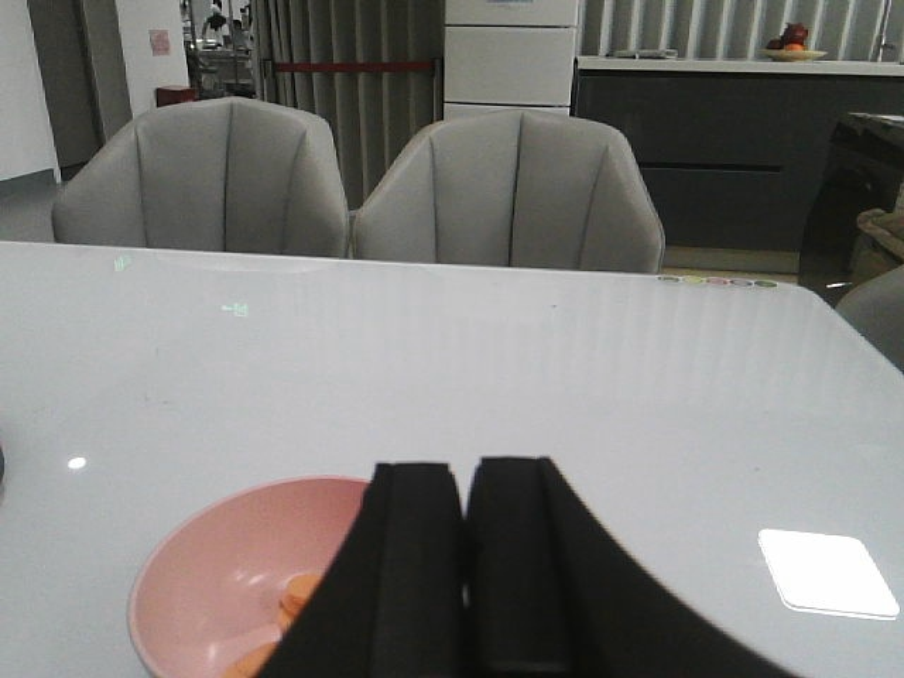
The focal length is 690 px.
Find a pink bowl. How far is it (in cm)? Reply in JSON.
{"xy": [208, 586], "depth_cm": 36.3}
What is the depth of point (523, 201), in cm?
116.7
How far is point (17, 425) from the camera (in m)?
0.535
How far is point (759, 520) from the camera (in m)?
0.441
